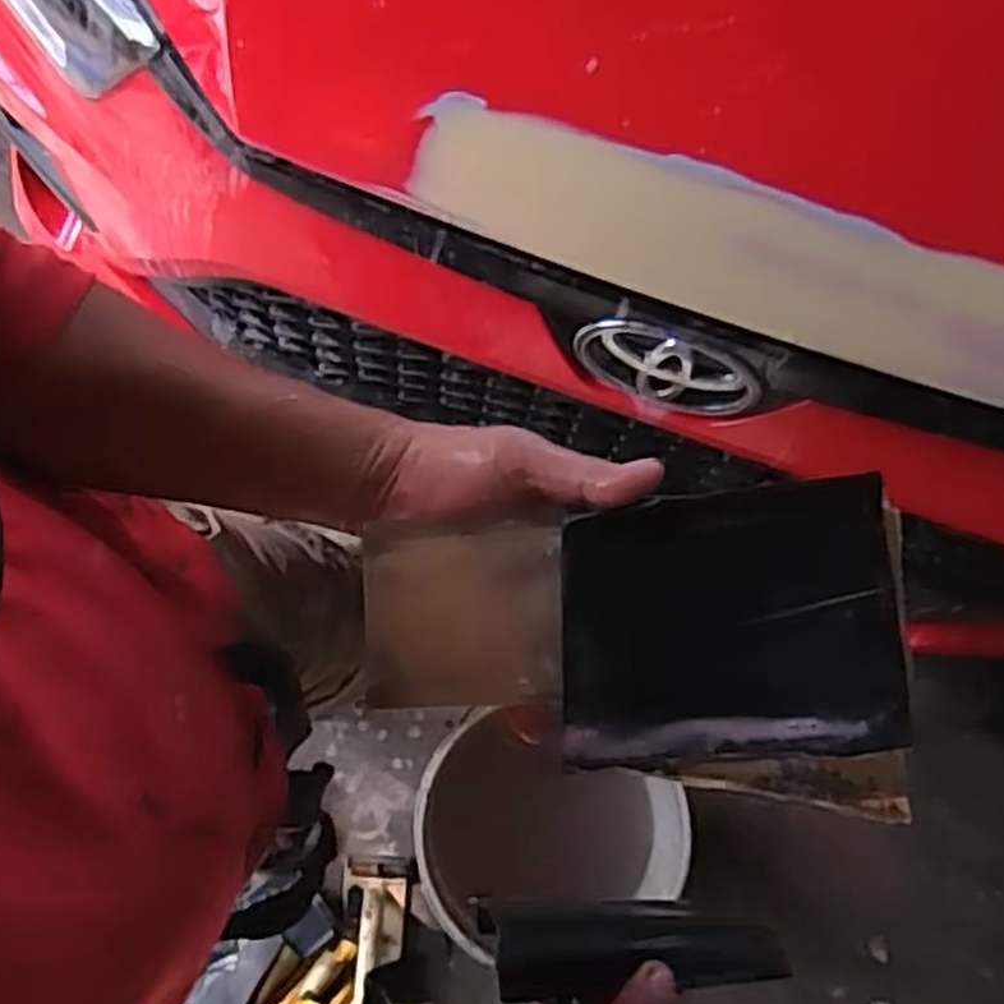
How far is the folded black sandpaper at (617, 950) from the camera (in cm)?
48.0
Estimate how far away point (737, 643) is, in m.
0.397
